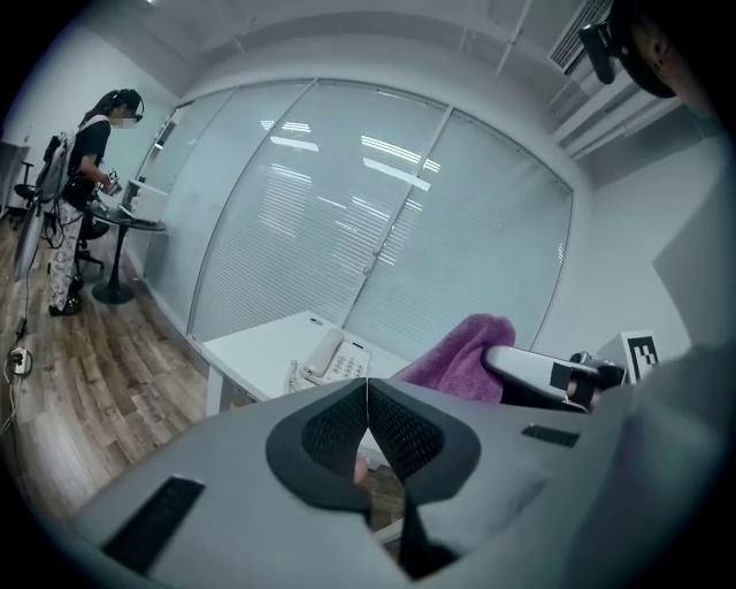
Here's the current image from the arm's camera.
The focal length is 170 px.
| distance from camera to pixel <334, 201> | 87.7 cm. |
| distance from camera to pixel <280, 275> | 91.5 cm. |
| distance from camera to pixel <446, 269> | 84.6 cm. |
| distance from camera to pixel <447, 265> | 84.4 cm. |
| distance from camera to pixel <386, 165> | 84.7 cm. |
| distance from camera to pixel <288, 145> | 88.6 cm. |
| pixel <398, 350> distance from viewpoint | 88.5 cm. |
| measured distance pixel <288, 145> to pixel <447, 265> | 126.4 cm. |
